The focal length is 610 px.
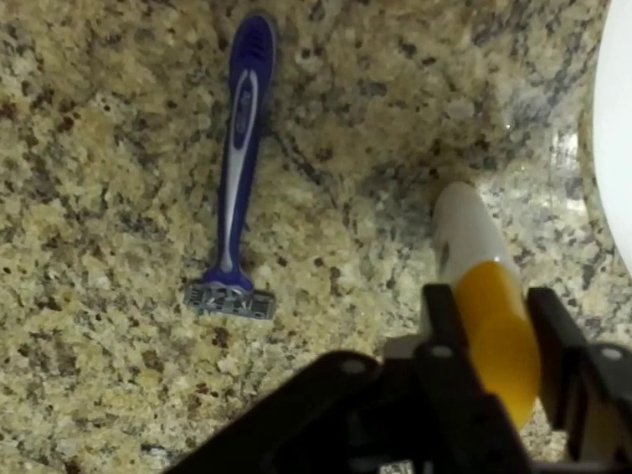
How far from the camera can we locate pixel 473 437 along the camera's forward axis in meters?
0.090

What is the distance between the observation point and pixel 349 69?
24.3cm

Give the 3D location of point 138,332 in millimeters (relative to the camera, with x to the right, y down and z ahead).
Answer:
(-82, 45, 298)

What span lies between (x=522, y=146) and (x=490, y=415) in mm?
169

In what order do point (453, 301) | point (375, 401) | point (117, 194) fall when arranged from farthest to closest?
1. point (117, 194)
2. point (453, 301)
3. point (375, 401)

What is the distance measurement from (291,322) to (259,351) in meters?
0.022

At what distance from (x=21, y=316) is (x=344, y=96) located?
0.185m

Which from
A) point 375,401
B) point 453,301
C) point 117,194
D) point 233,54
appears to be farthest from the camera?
point 117,194

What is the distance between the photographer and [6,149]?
27.8 centimetres

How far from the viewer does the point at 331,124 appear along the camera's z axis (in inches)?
9.86

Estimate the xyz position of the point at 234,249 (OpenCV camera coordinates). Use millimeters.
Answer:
(-32, 5, 253)

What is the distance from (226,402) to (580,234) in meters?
0.182

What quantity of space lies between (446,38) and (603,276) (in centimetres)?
12.0

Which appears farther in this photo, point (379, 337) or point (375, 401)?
point (379, 337)

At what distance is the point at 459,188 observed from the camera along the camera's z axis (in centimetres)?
24.3

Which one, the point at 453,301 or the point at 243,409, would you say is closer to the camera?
the point at 453,301

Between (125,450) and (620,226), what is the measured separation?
1.032 ft

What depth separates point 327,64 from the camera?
0.243 metres

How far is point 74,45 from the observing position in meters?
0.258

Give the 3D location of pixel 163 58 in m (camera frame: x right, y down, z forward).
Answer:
(-0.059, -0.070, 0.254)

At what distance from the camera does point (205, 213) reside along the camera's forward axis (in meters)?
0.272

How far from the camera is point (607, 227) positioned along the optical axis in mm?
247

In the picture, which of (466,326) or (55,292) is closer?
(466,326)
